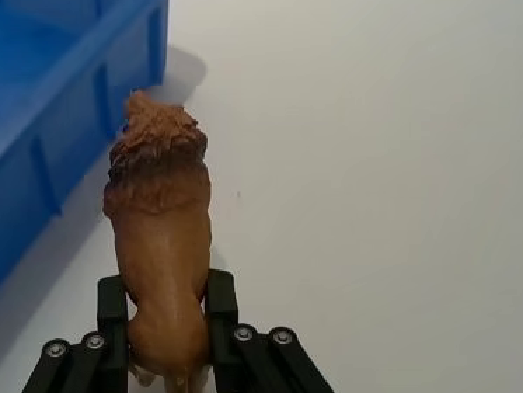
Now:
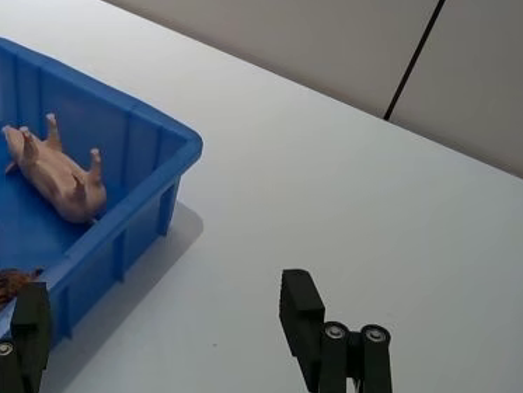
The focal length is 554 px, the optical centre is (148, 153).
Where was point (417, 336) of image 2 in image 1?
[486, 155]
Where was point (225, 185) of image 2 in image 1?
[227, 22]
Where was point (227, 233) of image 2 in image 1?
[238, 73]
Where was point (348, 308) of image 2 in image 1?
[397, 135]
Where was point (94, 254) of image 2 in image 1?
[64, 96]
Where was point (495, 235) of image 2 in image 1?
out of view
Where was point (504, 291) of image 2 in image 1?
out of view
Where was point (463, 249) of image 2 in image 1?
out of view
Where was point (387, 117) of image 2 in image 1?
out of view
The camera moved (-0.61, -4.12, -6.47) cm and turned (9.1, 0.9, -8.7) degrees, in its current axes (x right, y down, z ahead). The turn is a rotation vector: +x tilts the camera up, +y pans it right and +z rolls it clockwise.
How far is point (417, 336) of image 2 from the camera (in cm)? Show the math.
In image 1: (486, 155)
Lens distortion: small
Without the rotation = (486, 155) rotated by (-9.1, -0.9, 8.7) degrees = (470, 294)
Disparity in x = 470 - 417 = 53 px
Pixels from centre = 470 - 148 = 322 px
Depth = (focal length · move right - pixels from centre · move ahead) / disparity = (554 · (-0.61) - 322 · (-6.47)) / 53 = (-337.94 - (-2083.34)) / 53 = 1745.4 / 53 = 32.9 cm
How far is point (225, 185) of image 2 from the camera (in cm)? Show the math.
In image 1: (227, 22)
Lens distortion: small
Without the rotation = (227, 22) rotated by (-9.1, -0.9, 8.7) degrees = (228, 124)
Disparity in y = 124 - 185 = -61 px
Pixels from centre = 124 - 153 = -29 px
Depth = (focal length · move down - pixels from centre · move ahead) / disparity = (554 · (-4.12) - (-29) · (-6.47)) / (-61) = (-2282.48 - 187.63) / (-61) = -2470.11 / (-61) = 40.5 cm
